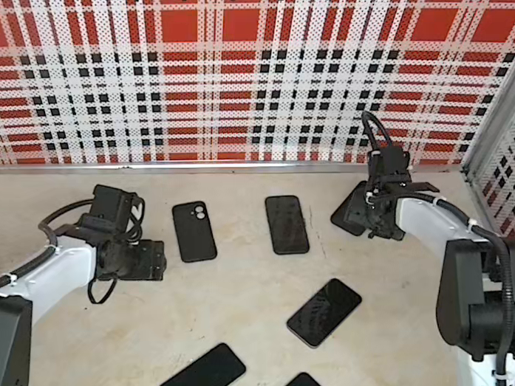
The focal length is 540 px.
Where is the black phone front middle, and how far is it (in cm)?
(219, 366), 93.0 cm
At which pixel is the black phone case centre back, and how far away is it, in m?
(196, 240), 1.100 m
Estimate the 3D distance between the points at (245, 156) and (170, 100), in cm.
23.9
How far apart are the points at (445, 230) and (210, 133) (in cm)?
65.2
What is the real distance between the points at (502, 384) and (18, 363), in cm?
53.5
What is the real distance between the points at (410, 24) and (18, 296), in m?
0.865
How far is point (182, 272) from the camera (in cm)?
106.0
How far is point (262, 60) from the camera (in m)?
1.078
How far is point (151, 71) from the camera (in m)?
1.096
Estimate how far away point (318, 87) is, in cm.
113.5
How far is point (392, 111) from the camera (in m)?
1.179
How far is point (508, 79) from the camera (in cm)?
108.1
